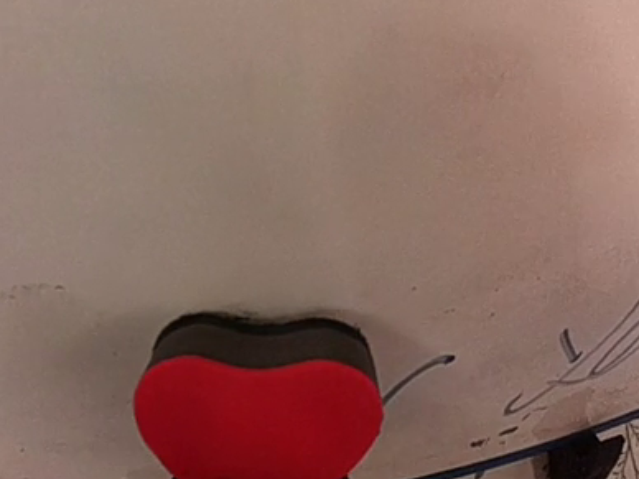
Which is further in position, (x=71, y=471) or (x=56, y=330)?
(x=71, y=471)

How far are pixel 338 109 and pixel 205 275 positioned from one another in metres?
0.035

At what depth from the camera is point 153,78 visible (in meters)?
0.070

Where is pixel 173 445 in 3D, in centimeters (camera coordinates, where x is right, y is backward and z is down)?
(-2.2, -8.1, 3.2)

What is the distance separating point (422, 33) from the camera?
0.242 feet

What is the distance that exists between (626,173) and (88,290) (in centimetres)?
10.4

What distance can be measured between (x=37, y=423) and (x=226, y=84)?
90mm

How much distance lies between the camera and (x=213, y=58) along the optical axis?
69mm

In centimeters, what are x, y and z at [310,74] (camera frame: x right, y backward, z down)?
(-0.1, -7.4, -2.2)

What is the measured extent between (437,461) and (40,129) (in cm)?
14.6

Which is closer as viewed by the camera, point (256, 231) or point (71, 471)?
point (256, 231)

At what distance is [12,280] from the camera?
86mm

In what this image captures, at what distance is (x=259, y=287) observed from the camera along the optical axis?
0.096 m

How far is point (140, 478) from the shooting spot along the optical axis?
0.132 m

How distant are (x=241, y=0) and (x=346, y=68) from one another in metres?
0.017

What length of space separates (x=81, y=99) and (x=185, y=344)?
0.128ft

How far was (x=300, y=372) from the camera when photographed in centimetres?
7.9

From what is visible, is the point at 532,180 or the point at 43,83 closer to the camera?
the point at 43,83

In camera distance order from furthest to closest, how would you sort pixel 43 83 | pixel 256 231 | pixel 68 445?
pixel 68 445
pixel 256 231
pixel 43 83

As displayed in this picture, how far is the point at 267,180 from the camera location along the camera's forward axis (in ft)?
0.273

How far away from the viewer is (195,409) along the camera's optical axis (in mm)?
80

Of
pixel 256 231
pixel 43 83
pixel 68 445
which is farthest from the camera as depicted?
pixel 68 445

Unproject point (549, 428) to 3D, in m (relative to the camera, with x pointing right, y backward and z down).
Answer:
(0.076, -0.168, 0.062)
